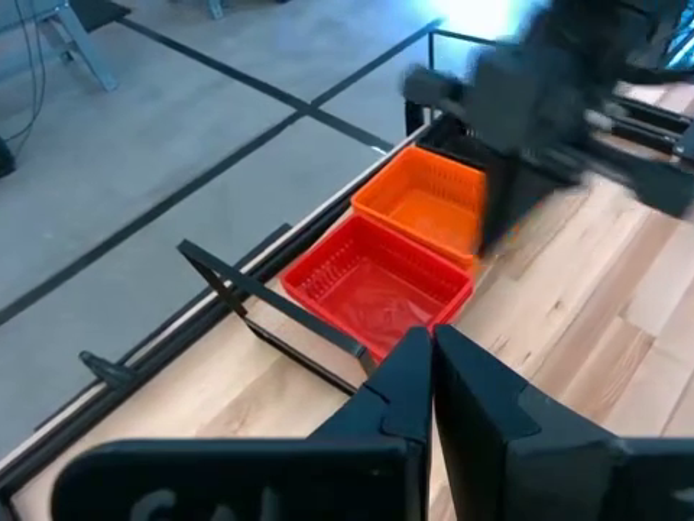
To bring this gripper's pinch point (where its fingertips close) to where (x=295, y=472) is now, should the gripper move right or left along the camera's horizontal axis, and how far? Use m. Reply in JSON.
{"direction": "left", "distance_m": 0.023}

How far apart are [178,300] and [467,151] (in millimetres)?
1375

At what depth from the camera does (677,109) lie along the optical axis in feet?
2.269

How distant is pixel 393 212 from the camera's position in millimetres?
581

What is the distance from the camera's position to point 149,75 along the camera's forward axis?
292.5cm

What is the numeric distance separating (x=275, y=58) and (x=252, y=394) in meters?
2.729

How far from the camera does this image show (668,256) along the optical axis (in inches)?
21.01

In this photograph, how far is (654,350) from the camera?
0.465m

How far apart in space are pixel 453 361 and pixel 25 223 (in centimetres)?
256.7

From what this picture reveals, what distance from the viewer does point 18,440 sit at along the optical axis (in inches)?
59.32

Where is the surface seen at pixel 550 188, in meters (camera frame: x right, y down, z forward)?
(0.117, -0.041, 0.260)

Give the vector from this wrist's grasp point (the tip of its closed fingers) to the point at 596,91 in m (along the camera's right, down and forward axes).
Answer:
(0.106, -0.105, 0.117)

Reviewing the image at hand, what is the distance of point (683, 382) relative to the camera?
0.439 meters

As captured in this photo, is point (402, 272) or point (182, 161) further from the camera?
point (182, 161)

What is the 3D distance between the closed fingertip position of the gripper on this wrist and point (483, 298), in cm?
45.8

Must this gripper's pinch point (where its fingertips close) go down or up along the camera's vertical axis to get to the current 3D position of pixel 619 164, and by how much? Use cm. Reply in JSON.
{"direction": "up", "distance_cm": 7.0}

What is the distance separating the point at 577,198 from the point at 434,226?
0.225 meters

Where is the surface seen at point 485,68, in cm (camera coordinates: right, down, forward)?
(6.4, -8.8, 21.1)

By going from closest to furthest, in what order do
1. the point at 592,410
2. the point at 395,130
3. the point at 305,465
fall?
the point at 305,465 → the point at 592,410 → the point at 395,130

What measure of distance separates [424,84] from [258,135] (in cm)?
218.4

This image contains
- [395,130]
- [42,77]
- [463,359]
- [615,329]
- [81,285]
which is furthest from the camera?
[42,77]

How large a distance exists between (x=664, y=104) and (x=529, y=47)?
65.0cm

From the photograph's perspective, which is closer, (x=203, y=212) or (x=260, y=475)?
(x=260, y=475)

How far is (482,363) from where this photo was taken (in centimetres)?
8.1

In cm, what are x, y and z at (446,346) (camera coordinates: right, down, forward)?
(2.0, 1.7, 9.1)

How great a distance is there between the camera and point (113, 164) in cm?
238.2

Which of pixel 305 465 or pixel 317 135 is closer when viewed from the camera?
pixel 305 465
